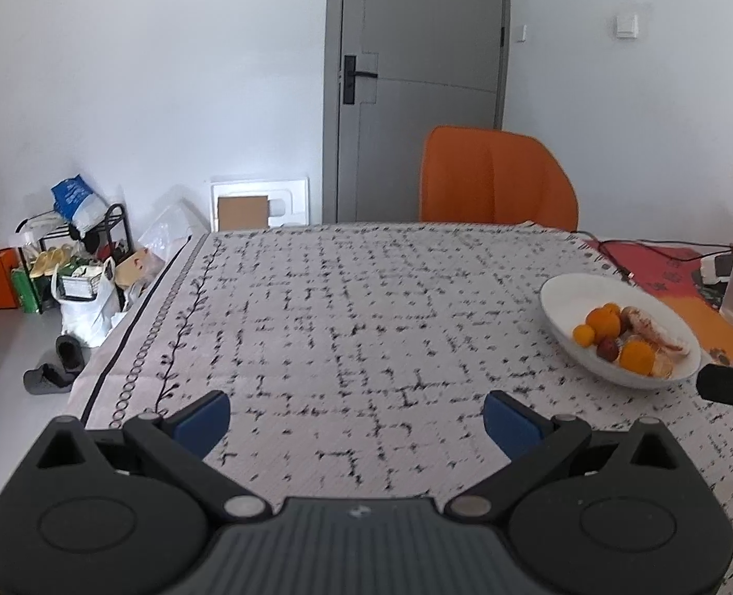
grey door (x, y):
column 415, row 86
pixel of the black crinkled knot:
black crinkled knot not visible
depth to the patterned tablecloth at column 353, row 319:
0.38 metres
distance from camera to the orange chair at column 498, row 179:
0.92 metres
